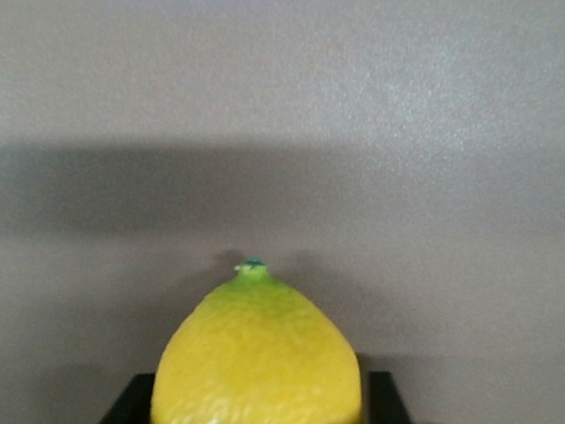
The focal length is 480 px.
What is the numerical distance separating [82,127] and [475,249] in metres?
0.131

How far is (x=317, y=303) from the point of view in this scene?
0.157 meters

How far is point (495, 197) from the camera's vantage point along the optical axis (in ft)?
0.496

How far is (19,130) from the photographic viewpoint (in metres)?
0.150

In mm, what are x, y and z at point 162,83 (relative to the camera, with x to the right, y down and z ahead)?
(-37, -40, 148)

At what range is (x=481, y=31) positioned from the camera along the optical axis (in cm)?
14.4

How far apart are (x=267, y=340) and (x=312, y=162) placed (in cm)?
5.9

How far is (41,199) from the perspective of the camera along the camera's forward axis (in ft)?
0.503

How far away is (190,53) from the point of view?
0.146 meters

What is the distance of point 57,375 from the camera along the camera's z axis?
16.2 centimetres

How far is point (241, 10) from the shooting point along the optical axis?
144 millimetres

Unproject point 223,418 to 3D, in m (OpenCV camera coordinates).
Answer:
(-0.013, 0.046, 0.106)

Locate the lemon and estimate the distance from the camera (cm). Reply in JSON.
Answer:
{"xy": [255, 375], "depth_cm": 11.1}

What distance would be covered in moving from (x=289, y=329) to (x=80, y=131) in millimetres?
90

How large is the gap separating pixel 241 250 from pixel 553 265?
0.103 meters
